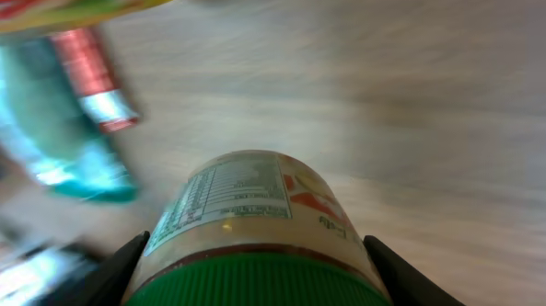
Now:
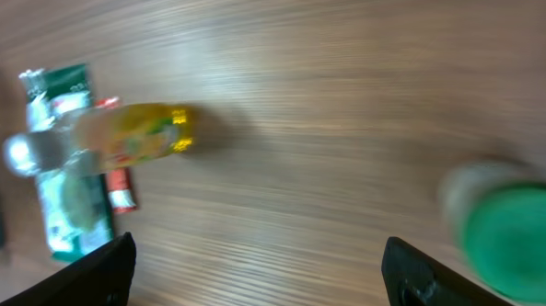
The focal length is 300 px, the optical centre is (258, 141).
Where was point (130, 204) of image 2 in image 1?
[127, 114]
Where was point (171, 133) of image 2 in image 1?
out of view
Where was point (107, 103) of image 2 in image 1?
out of view
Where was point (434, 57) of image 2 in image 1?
out of view
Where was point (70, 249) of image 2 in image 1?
[68, 181]
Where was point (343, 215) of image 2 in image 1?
out of view
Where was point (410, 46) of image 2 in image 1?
out of view
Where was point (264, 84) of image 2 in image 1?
out of view
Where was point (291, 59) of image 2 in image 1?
out of view
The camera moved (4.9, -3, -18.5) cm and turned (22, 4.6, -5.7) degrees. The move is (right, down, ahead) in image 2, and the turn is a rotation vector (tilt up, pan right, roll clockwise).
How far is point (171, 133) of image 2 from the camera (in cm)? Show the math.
Same point in image 1: out of view, so can't triangulate
Depth by eye: about 31.1 cm
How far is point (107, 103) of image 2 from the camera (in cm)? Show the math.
Same point in image 1: out of view, so can't triangulate
Depth by eye: about 39.5 cm
